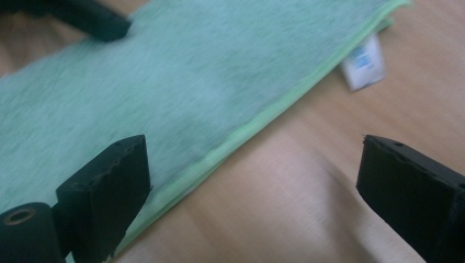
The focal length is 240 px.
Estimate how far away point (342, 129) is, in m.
0.121
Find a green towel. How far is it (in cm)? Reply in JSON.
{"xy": [215, 63], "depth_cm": 14.0}
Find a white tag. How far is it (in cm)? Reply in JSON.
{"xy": [363, 63], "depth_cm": 12.9}
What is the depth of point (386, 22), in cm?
14.6
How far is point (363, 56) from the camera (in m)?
0.129
